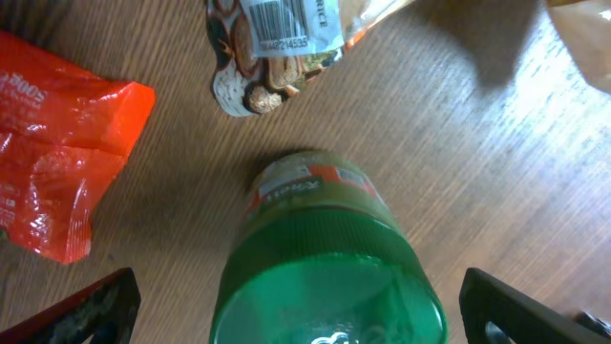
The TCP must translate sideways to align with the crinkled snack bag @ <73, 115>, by 88 mm left.
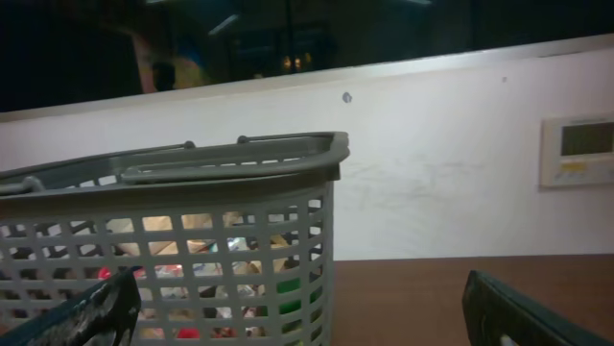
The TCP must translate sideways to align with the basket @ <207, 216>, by 83 mm left.
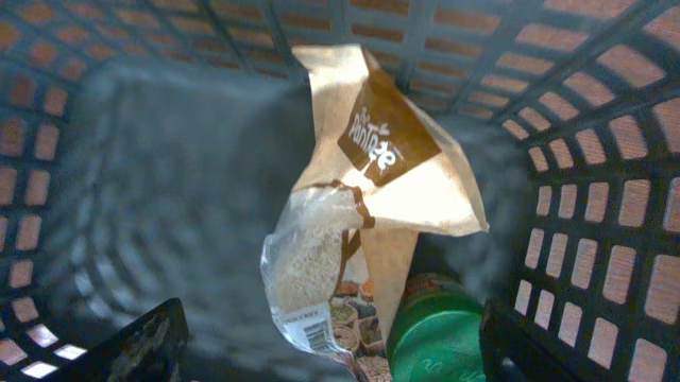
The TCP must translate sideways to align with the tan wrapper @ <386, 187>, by 24 mm right.
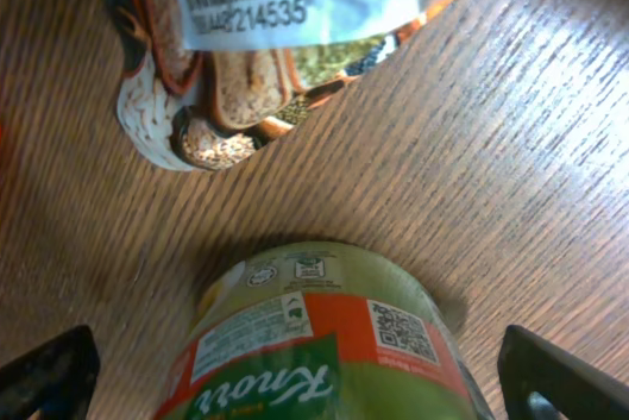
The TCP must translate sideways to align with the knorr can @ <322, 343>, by 4 mm right.
